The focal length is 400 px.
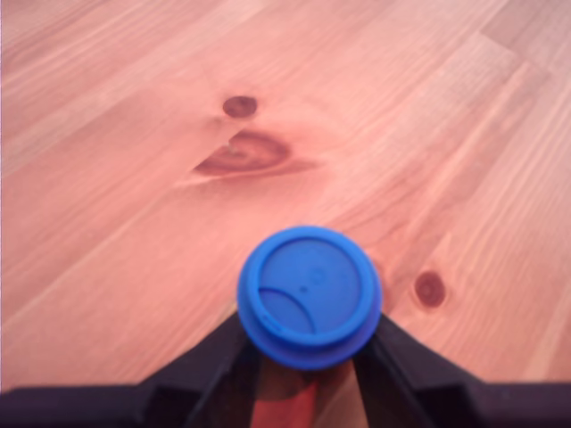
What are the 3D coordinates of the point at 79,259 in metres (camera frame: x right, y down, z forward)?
(-0.070, 0.014, 0.137)

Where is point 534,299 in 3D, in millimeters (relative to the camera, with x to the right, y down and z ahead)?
(91, 30, 149)

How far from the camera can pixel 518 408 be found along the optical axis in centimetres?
5.3

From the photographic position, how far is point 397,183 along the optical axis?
16.7cm

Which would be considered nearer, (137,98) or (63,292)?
(63,292)

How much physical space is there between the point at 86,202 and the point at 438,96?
0.162 meters

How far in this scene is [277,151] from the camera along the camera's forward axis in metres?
0.168

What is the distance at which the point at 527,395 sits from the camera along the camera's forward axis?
0.174 feet

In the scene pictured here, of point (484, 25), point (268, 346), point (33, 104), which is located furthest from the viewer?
point (484, 25)

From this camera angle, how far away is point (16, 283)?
131mm

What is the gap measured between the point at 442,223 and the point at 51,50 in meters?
0.185

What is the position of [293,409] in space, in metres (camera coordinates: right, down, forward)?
(0.001, 0.058, 0.122)

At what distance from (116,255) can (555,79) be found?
22.7cm

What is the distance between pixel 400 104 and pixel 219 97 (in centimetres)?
8.4

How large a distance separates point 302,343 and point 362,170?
98 millimetres

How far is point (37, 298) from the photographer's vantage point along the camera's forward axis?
12.9cm

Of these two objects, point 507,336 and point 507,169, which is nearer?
point 507,336

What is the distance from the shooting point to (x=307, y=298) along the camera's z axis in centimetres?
9.4

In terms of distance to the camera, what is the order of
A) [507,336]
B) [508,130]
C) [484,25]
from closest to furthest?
1. [507,336]
2. [508,130]
3. [484,25]

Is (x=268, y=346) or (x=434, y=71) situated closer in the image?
(x=268, y=346)

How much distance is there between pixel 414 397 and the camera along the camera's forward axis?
7.1 centimetres

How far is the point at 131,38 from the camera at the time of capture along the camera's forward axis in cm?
19.0

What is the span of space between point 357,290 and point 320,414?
5.1cm
